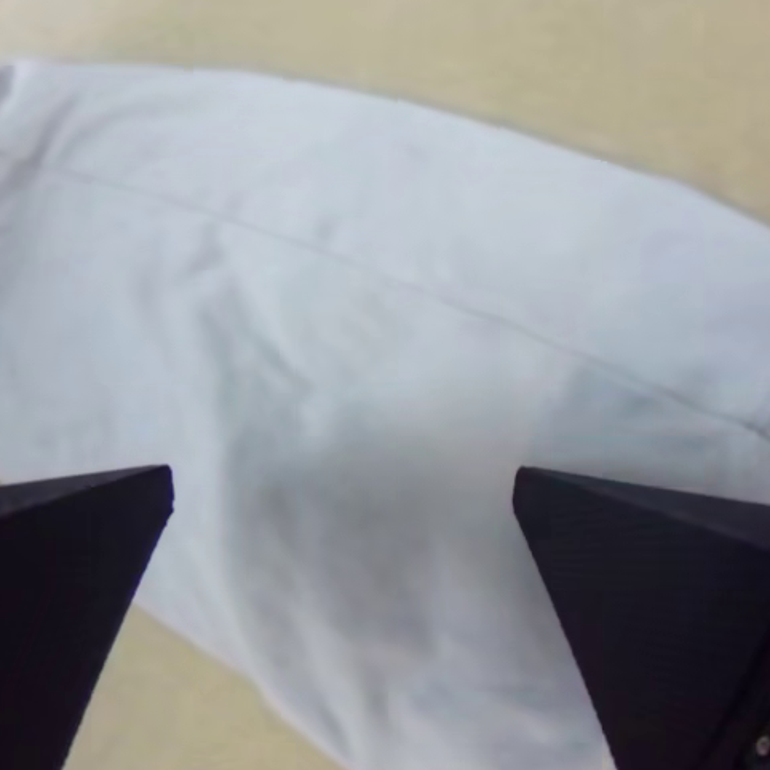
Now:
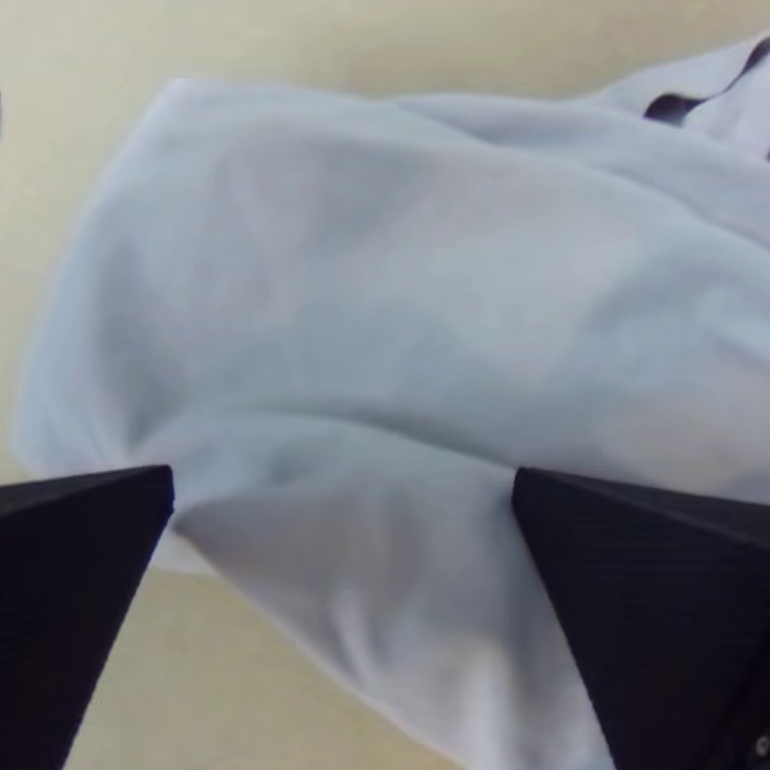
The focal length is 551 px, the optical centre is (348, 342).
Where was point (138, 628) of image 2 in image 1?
[118, 719]
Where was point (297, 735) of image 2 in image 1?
out of view
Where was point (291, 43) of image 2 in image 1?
[316, 17]
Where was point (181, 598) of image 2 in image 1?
[167, 698]
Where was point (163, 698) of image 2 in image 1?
out of view
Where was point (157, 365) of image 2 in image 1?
hidden
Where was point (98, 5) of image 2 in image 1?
out of view
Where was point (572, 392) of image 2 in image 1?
hidden
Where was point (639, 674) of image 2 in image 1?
on the gripper
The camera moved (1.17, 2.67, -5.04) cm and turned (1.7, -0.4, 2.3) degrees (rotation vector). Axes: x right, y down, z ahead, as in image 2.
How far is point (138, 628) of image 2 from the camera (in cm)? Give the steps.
In image 1: (118, 719)
Lens distortion: too large to triangulate
Depth by eye ~ 20.9 cm
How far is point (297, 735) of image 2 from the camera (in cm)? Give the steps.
In image 1: out of view, so can't triangulate
Depth by eye ~ 17.5 cm
